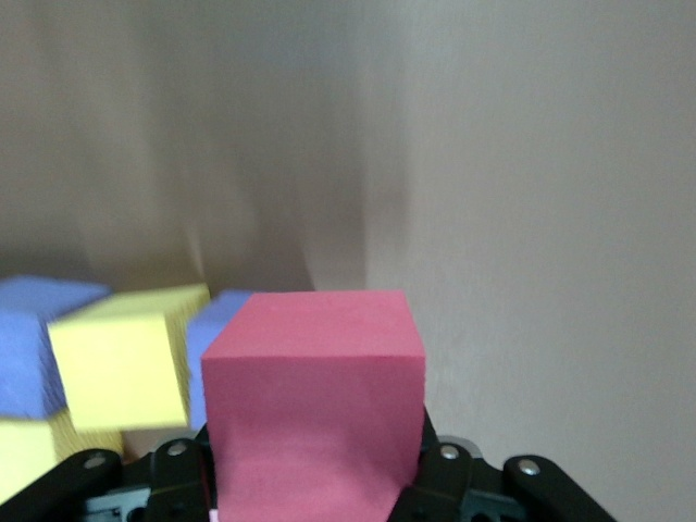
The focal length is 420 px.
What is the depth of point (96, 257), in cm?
26.5
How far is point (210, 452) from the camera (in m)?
0.119
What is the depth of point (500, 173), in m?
0.242
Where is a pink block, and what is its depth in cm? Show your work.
Location: (315, 374)
Edges: (207, 406), (422, 406)
Size in pixels = 422 − 207 = 215 px
Actual size ≈ 5.8 cm
Depth = focal length × actual size ÷ size in pixels = 420 × 5.8 ÷ 215 = 11.3 cm
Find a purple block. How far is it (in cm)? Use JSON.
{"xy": [33, 301], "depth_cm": 23.0}
